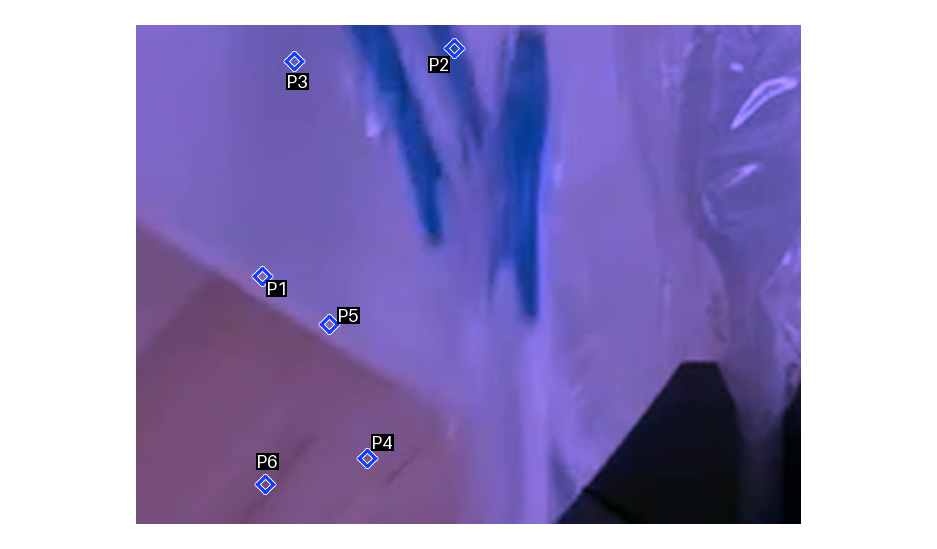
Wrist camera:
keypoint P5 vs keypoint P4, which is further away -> keypoint P4
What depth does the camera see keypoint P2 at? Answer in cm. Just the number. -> 20.7
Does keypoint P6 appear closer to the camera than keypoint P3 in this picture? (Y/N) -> N
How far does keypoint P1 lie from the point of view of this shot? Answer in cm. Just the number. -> 18.9
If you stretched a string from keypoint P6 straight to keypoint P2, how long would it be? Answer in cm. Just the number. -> 12.6
